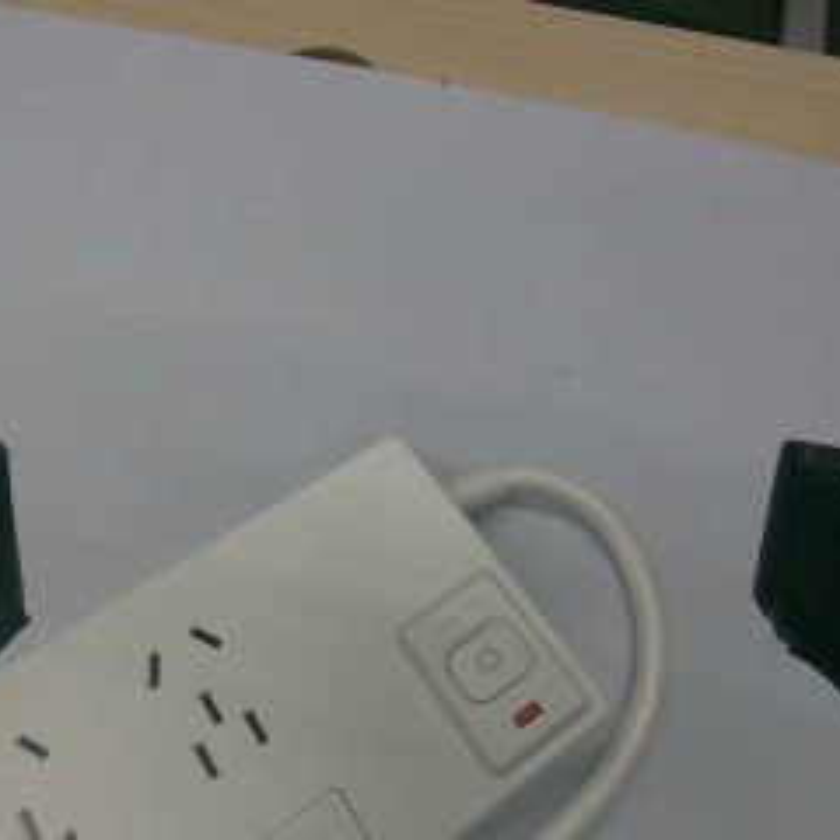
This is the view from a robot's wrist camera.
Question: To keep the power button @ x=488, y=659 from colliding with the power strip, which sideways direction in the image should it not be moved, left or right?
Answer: Left

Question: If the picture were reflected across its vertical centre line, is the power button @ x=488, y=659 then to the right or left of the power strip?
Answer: Left

